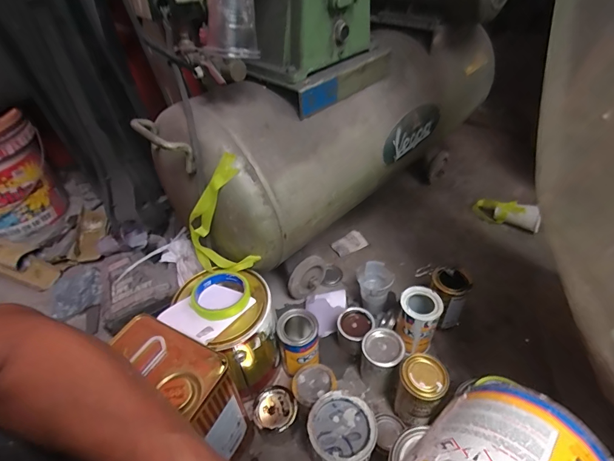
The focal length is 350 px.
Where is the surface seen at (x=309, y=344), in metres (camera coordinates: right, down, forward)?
(0.005, 0.202, 0.619)

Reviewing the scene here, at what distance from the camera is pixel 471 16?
2.619 feet

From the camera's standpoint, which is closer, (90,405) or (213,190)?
(90,405)

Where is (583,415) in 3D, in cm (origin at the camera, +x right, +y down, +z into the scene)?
(49.6, 33.3, 62.5)

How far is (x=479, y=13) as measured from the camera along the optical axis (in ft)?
2.636

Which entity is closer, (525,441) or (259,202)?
(525,441)

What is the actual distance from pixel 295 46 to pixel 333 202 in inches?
10.54

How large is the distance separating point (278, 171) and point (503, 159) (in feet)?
3.532

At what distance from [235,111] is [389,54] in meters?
0.348

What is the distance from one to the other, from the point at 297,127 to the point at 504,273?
0.627 metres

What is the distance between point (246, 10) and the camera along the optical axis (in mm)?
439

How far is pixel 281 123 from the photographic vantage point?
1.861 feet

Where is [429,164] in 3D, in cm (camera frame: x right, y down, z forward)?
(39.3, -21.0, 111.4)

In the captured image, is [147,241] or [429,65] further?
[147,241]

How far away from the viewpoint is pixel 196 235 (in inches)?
23.50

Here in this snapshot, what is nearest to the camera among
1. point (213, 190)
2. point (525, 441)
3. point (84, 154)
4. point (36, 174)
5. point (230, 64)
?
point (525, 441)

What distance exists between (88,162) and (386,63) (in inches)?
44.71

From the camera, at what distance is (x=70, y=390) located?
0.252 m

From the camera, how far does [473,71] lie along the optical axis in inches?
35.72

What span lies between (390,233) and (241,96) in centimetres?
56.2

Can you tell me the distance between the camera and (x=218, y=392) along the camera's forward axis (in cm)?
44.6

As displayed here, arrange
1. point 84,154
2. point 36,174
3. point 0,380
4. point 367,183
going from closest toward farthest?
point 0,380
point 367,183
point 36,174
point 84,154

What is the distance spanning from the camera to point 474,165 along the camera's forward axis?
1245mm
